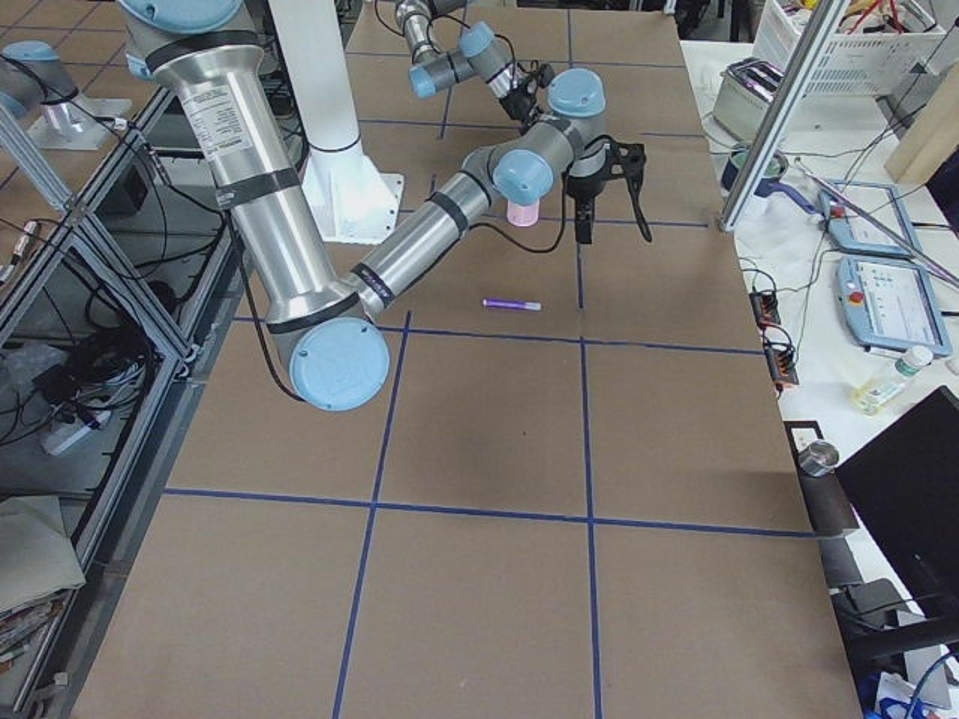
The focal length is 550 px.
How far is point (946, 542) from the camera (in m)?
0.803
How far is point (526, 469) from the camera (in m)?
1.063
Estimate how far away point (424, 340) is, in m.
1.237
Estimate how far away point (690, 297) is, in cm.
131.4
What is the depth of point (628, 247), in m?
1.402
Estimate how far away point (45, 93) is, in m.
1.596
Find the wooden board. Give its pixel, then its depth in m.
(934, 132), 1.589 m
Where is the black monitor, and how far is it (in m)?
(904, 484), 0.857 m
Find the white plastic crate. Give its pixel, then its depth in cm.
(874, 45), 184.5 cm
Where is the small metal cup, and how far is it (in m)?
(818, 459), 1.089 m
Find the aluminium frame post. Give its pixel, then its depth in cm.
(785, 111), 115.3 cm
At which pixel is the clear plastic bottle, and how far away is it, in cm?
(868, 399), 122.3 cm
